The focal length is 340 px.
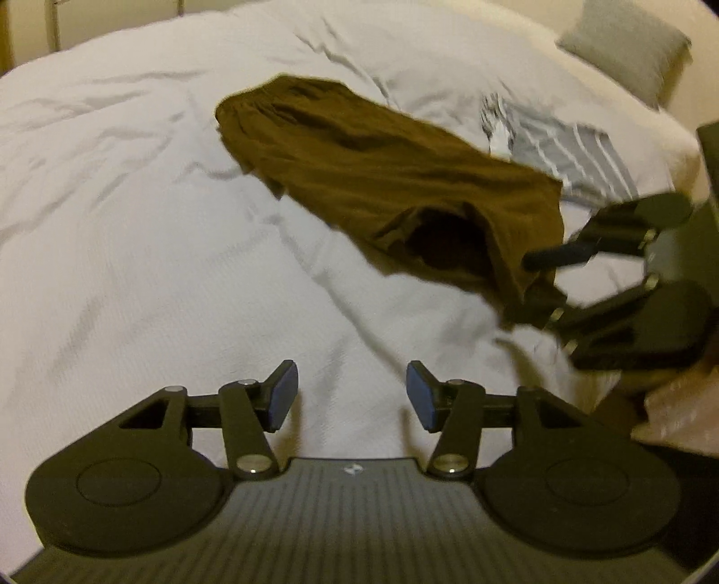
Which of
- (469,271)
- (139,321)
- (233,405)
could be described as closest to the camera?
(233,405)

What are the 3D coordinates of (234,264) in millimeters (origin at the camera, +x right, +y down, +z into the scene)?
(-86, -17, 222)

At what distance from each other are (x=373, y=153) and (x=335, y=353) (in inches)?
8.76

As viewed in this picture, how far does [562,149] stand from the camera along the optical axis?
1.445 ft

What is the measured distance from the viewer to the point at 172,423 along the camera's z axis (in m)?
0.07

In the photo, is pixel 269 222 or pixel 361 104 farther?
pixel 361 104

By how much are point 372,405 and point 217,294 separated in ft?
0.39

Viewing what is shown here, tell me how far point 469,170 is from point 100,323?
35.3 cm

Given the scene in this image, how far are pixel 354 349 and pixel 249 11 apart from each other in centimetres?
110.3

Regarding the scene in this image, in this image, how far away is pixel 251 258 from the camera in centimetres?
22.7

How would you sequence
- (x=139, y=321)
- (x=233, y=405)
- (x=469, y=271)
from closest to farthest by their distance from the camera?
1. (x=233, y=405)
2. (x=139, y=321)
3. (x=469, y=271)

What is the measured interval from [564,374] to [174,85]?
23.66 inches

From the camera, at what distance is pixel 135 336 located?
17.7 centimetres

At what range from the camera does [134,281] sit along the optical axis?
0.20 m

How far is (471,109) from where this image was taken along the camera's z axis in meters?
0.49

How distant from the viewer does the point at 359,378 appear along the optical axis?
187 millimetres

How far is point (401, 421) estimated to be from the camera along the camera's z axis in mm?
178

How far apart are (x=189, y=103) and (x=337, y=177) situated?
26.7 cm

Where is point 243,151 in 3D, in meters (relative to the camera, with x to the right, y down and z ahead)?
(-0.114, -0.136, 0.300)

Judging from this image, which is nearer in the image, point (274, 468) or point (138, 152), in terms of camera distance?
point (274, 468)

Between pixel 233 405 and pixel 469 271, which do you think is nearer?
pixel 233 405

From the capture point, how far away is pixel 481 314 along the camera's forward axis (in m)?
0.23

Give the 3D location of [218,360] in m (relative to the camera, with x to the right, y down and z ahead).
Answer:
(-0.080, 0.041, 0.178)
